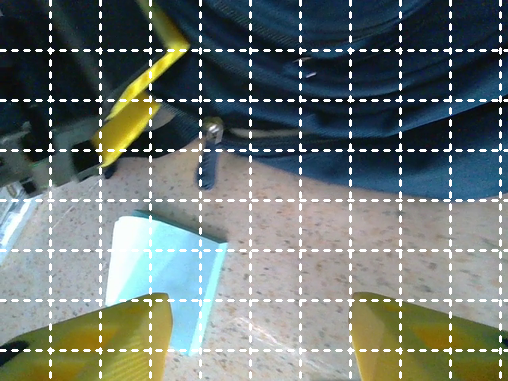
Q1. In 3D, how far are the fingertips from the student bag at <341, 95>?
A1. 9.6cm.

